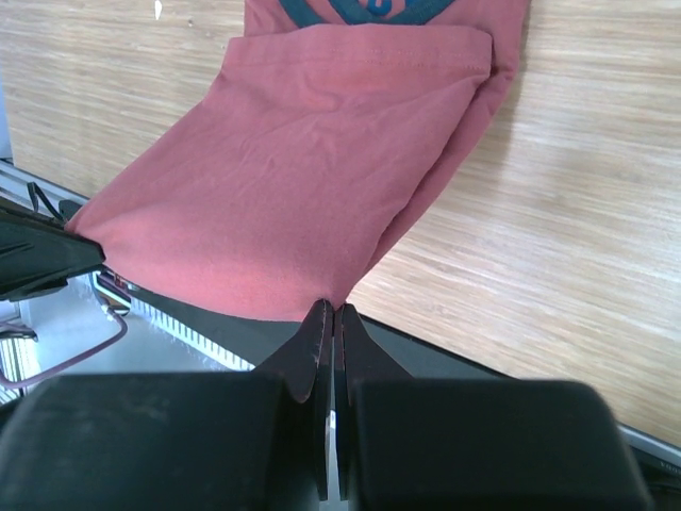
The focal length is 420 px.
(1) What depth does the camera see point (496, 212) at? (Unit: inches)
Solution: 11.1 inches
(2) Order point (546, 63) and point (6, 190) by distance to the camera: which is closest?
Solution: point (546, 63)
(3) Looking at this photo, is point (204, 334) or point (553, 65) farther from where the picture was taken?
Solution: point (204, 334)
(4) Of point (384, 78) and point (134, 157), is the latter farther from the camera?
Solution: yes
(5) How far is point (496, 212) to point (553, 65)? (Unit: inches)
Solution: 3.7 inches
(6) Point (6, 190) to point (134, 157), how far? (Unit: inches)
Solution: 13.3 inches
